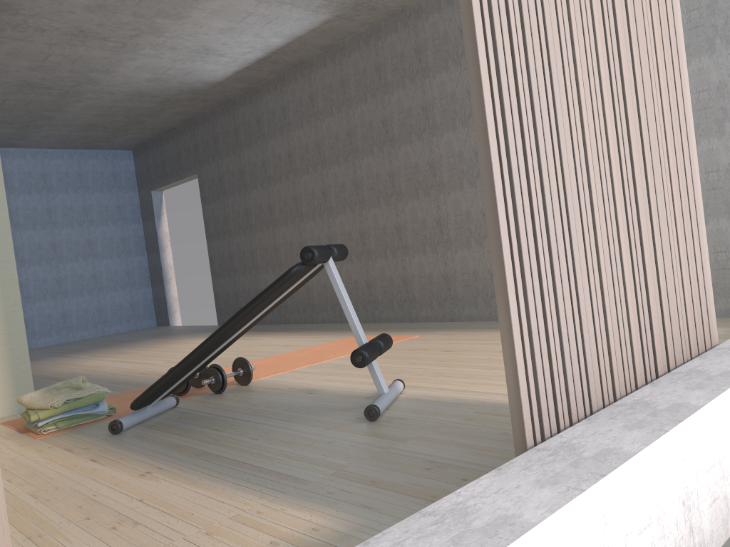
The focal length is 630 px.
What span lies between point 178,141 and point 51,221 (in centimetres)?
217

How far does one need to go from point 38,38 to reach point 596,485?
558 cm

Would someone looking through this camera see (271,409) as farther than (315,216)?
No

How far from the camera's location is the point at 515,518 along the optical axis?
36.8 inches

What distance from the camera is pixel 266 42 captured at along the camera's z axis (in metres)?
5.89

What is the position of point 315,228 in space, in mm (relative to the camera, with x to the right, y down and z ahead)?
(-532, -478, 6786)

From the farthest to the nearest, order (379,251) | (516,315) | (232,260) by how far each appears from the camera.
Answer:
(232,260)
(379,251)
(516,315)

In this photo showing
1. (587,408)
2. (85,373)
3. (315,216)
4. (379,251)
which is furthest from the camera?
(315,216)

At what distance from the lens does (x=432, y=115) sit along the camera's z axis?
17.9 feet

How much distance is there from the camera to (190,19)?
5144mm

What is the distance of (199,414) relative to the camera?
313 cm

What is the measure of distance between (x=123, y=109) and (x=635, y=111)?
6965 mm

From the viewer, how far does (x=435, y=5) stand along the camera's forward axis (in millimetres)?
5301

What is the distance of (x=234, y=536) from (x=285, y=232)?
5.70 metres

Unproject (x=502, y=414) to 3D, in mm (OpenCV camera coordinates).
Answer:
(528, 545, 2433)

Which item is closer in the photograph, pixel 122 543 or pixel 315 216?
pixel 122 543

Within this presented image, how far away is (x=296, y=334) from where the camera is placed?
20.2 ft

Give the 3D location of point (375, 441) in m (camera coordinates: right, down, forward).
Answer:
(0.04, 0.61, 2.30)

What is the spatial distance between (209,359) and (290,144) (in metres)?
4.24

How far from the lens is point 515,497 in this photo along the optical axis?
1011 mm

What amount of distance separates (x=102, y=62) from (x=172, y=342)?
116 inches

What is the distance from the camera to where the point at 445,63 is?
5.29 m

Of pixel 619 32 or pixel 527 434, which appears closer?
pixel 527 434
